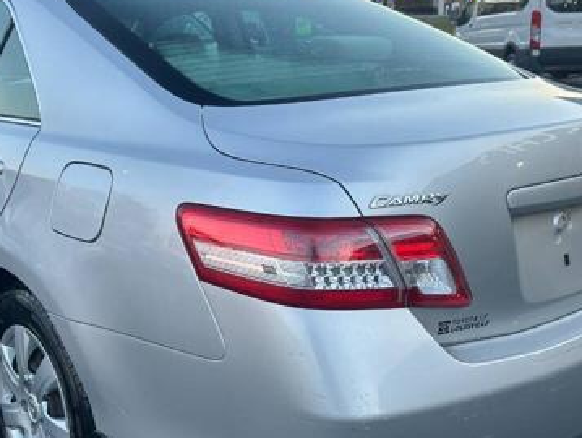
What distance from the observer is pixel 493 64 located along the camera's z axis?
2.88 m

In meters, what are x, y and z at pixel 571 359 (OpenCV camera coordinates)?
(0.63, 0.32, 1.96)

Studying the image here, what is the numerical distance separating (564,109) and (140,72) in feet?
3.55

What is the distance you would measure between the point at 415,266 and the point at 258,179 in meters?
0.36

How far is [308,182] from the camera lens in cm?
172

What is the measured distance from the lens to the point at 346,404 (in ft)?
5.38

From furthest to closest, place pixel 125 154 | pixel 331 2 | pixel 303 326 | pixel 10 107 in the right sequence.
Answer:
pixel 331 2
pixel 10 107
pixel 125 154
pixel 303 326

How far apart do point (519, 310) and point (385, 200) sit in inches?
18.3

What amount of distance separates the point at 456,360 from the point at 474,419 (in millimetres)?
126

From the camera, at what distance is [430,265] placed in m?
1.77

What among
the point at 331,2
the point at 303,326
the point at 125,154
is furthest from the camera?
the point at 331,2

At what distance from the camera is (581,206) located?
208 centimetres

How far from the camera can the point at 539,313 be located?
2.00 meters

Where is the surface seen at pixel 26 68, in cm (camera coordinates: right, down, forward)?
(-77, -44, 248)

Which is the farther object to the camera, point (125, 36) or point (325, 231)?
point (125, 36)

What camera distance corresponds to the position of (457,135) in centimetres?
190

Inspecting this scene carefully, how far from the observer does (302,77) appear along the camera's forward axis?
2385 mm

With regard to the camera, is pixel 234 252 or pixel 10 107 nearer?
pixel 234 252

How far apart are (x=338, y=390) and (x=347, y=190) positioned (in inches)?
15.3

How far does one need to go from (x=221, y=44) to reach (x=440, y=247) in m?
1.04

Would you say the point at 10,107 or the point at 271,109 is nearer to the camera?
the point at 271,109

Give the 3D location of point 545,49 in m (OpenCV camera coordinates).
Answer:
(4.60, -3.07, 15.88)

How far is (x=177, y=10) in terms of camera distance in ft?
8.61
